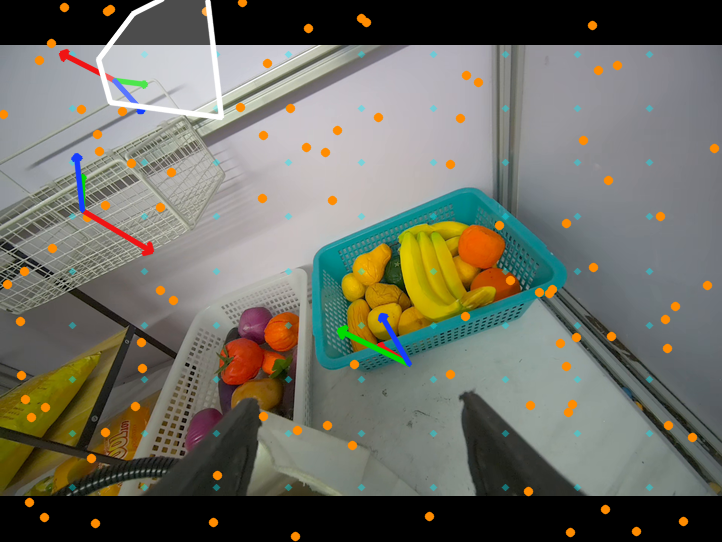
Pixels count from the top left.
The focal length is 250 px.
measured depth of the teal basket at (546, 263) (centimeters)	33.3
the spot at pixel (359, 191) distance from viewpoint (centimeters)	47.6
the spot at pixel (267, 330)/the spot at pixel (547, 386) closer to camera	spot at pixel (547, 386)
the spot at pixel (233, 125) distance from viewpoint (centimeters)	37.8
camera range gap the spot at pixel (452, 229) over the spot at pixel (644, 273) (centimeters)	18.3
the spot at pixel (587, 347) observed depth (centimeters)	36.6
